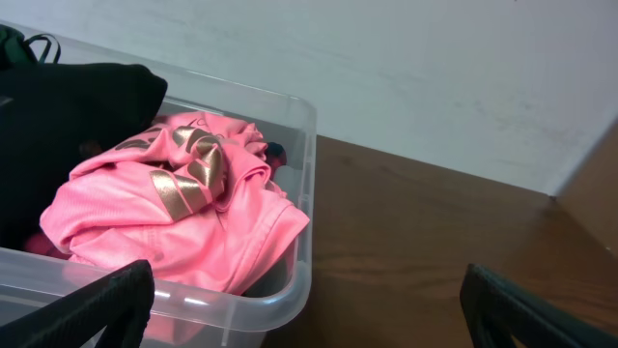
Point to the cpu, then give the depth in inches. Not visible.
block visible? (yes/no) No.
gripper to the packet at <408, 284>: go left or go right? Not found.
